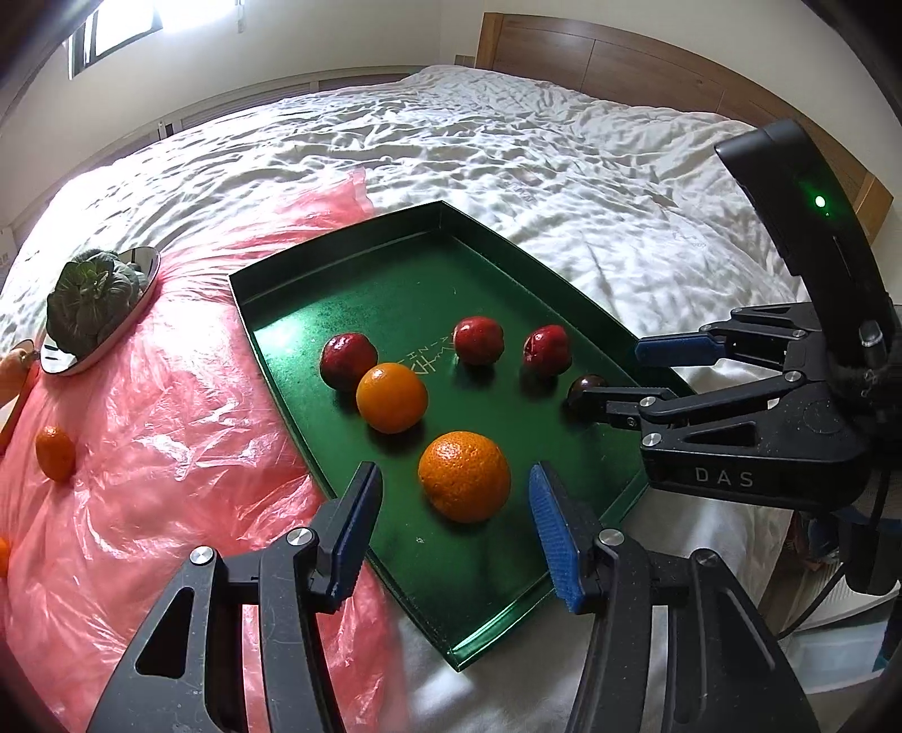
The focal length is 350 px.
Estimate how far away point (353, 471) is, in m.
0.179
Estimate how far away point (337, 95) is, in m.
0.856
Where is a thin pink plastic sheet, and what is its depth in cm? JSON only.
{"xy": [169, 429], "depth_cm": 15.7}
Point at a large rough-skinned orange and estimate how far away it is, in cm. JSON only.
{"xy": [464, 484], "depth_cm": 14.0}
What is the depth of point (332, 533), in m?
0.080
